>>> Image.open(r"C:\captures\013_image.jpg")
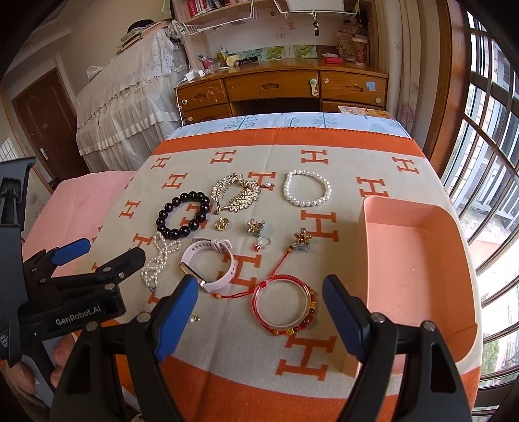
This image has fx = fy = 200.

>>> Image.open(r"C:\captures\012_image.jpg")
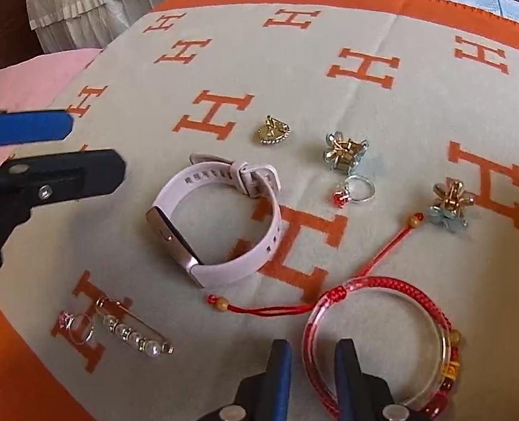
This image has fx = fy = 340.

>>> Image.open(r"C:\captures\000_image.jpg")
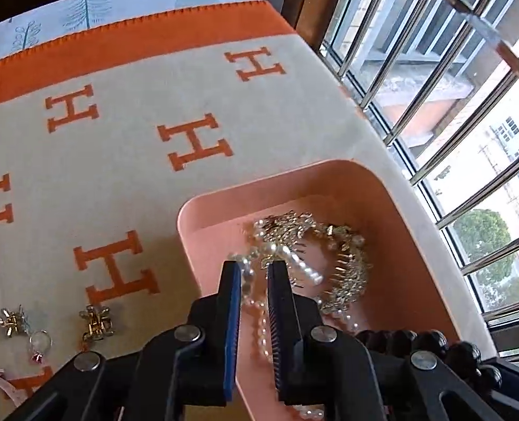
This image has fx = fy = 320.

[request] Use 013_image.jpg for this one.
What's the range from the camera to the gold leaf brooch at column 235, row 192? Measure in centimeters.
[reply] I'd say 30.1 centimetres.
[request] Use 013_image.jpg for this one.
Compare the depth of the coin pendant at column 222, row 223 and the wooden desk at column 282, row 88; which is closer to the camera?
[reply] The coin pendant, by the look of it.
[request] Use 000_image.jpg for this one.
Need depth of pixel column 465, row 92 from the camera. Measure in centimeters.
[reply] It's about 143.7 centimetres away.
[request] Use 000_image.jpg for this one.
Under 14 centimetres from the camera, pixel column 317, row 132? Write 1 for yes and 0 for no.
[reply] 0
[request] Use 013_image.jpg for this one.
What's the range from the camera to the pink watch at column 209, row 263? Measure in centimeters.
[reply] 23.1 centimetres from the camera.
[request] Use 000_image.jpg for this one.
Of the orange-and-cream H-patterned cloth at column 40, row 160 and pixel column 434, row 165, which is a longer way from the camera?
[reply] It would be pixel column 434, row 165.
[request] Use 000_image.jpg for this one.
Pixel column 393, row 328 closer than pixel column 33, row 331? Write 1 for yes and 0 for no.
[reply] 0
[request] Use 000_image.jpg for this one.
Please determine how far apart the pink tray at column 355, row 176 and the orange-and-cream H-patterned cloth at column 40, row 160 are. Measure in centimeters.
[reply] They're about 23.4 centimetres apart.
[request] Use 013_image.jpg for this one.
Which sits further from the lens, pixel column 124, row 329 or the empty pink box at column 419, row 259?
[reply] The empty pink box at column 419, row 259 lies farther out.
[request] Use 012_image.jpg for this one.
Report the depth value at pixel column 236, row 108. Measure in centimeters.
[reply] Roughly 21.8 centimetres from the viewpoint.
